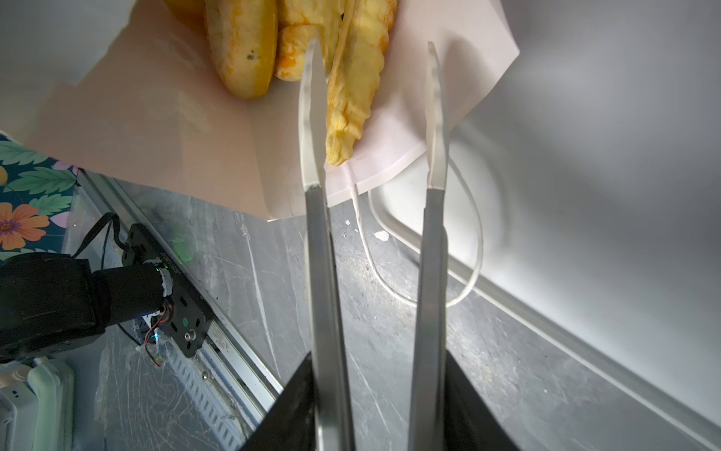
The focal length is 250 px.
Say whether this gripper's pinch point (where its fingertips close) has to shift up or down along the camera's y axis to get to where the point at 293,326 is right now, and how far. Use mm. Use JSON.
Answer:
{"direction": "down", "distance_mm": 55}

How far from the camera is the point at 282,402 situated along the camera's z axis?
6.6cm

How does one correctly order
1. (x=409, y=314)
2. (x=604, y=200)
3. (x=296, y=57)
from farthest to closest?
(x=409, y=314) → (x=296, y=57) → (x=604, y=200)

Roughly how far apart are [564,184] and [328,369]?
0.564 feet

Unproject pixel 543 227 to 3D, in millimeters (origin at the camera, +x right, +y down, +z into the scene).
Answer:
(110, 6, 167)

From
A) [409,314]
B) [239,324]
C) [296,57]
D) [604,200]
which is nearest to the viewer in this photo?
[604,200]

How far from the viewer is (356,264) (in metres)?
0.23

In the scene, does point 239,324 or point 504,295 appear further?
point 239,324

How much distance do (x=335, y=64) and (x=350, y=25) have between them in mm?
24

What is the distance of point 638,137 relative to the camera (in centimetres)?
14.7

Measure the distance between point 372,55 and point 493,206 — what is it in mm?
127

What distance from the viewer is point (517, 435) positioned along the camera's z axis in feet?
0.59

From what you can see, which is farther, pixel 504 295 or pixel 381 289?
pixel 381 289

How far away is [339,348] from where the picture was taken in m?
0.08

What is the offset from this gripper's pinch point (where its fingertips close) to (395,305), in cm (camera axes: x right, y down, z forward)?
(1.7, 1.9, 12.0)

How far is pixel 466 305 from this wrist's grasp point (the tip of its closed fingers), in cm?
11.9

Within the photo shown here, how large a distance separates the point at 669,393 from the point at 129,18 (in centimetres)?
37.7

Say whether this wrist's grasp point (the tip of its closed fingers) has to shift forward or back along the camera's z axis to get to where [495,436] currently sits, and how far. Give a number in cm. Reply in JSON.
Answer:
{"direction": "back", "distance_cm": 3.5}

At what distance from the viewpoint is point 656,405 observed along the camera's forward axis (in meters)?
0.14

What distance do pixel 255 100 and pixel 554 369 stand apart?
0.947ft

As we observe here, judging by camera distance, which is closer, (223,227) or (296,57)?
(296,57)

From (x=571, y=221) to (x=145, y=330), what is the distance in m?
0.53

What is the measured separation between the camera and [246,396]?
290 mm

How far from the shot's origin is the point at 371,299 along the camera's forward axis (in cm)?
22.3

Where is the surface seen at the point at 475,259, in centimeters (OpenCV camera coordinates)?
(7.2, 2.9, 18.5)

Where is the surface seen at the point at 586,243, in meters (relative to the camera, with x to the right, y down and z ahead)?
(0.131, 0.015, 0.158)

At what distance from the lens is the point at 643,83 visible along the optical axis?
145 mm
